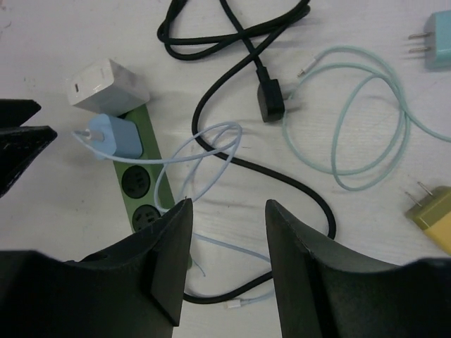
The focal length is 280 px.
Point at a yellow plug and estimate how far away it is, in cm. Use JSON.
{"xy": [430, 213], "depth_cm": 22.2}
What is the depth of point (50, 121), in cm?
38.0
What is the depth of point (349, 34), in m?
0.27
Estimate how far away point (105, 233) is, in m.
0.35
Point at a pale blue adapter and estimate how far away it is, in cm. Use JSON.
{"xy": [113, 135], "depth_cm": 25.9}
